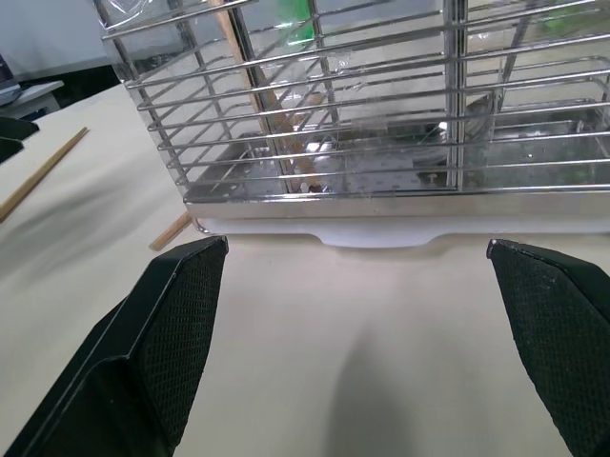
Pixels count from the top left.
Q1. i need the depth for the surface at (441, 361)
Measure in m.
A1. The estimated depth of the surface at (441, 361) from the camera is 0.12 m.

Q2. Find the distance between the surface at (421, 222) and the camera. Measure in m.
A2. The camera sees the surface at (421, 222) at a depth of 0.18 m.

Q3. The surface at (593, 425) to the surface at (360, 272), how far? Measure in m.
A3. In the real scene, the surface at (593, 425) and the surface at (360, 272) are separated by 0.11 m, point to point.

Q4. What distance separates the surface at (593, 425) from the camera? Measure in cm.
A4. The estimated depth of the surface at (593, 425) from the camera is 6 cm.

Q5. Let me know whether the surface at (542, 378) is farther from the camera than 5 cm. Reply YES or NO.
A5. YES

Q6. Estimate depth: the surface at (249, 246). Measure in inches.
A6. The estimated depth of the surface at (249, 246) from the camera is 8 in.

